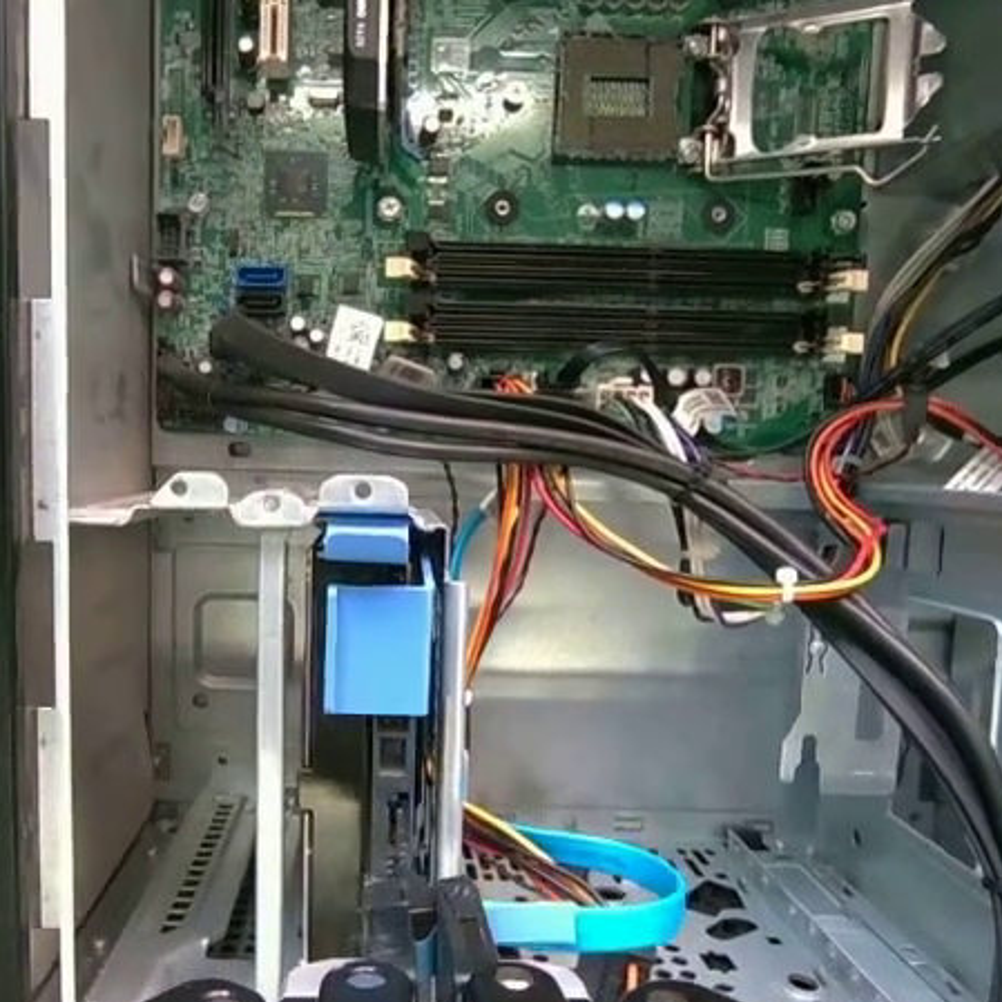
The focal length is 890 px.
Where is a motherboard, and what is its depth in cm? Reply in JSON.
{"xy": [465, 177], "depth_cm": 30.2}
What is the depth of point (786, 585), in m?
0.228
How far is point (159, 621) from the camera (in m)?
0.330
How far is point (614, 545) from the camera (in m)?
0.247
